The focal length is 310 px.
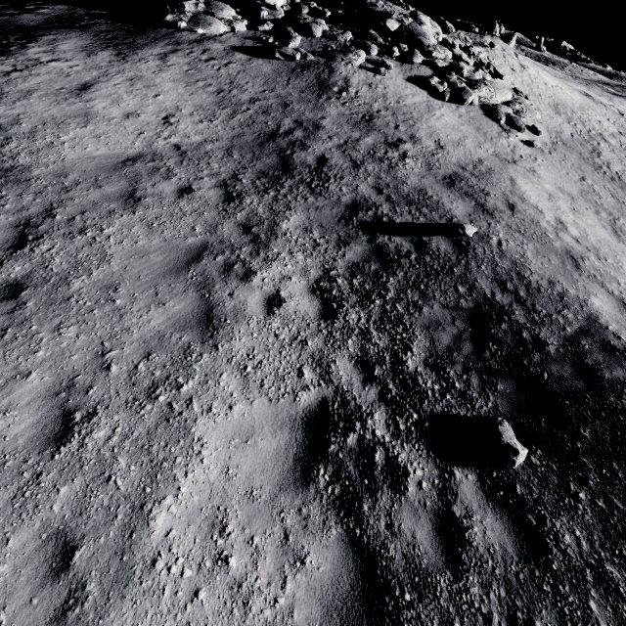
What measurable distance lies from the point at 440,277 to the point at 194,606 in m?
6.68

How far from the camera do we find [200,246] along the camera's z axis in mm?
6352

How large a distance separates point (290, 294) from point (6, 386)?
4155mm

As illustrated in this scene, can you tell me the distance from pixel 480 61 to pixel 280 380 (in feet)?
71.1

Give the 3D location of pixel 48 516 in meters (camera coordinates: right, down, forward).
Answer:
(-2.67, 2.06, 3.16)

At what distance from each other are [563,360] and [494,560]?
13.1 ft

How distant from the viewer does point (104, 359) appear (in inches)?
174

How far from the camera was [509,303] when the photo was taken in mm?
6676

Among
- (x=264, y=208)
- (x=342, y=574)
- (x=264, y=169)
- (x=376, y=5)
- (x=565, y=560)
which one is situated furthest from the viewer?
(x=376, y=5)

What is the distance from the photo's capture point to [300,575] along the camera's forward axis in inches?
127

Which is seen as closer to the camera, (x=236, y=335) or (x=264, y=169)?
(x=236, y=335)

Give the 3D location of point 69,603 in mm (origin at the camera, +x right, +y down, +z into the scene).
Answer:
(-2157, 2573, 2777)

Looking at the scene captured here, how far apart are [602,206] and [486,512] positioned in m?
12.9

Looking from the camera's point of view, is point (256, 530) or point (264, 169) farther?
point (264, 169)

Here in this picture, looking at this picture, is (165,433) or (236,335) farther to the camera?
(236,335)

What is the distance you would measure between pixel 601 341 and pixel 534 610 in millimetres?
5111

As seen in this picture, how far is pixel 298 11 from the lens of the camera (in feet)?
52.2

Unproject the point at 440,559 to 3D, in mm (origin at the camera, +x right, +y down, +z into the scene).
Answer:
(1437, 2780, 3523)

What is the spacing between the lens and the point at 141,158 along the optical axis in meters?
8.20

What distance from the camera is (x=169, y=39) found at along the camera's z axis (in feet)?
41.7

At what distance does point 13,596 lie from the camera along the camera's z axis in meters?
2.77

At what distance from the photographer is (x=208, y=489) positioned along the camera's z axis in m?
3.52

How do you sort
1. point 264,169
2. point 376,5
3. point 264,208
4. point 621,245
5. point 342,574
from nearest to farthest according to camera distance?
point 342,574
point 264,208
point 264,169
point 621,245
point 376,5
